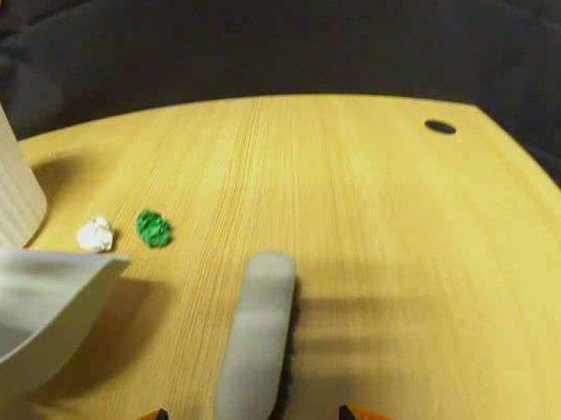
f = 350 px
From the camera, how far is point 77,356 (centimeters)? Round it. 21 cm
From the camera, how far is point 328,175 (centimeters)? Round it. 39 cm
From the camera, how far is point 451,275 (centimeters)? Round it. 27 cm
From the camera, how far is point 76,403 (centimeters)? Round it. 18 cm
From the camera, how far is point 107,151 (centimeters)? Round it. 50 cm
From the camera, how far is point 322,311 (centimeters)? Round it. 24 cm
